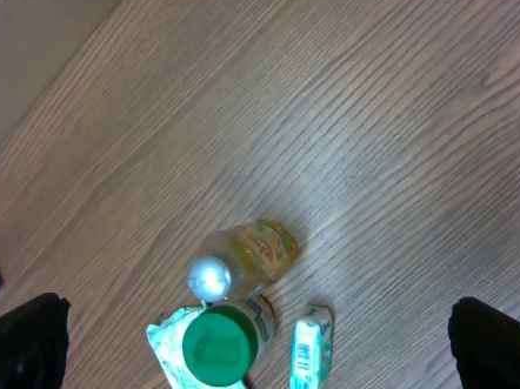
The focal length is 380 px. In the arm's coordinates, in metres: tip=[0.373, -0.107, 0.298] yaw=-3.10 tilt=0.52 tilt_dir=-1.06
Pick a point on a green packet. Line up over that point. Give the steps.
Green packet: at (312, 336)
Going straight down, the gripper lands at: (345, 220)
Gap right in the picture ~ -0.026 m
Gap up in the picture ~ -0.102 m
Picture right, in the arm's axes = (cos(yaw), sin(yaw)) = (cos(-3.10), sin(-3.10)) = (-0.999, -0.042)
Picture up, in the arm's axes = (-sin(yaw), cos(yaw)) = (0.042, -0.999)
Move = gap right * picture right + gap up * picture up = -0.026 * (-0.999, -0.042) + (-0.102) * (0.042, -0.999) = (0.022, 0.103) m
Goal = tip + move = (0.373, -0.107) + (0.022, 0.103) = (0.395, -0.004) m
Length of the move = sqrt(0.022**2 + 0.103**2) = 0.105 m
Already lined up (within 0.02 m)? 0.105 >= 0.02, so no
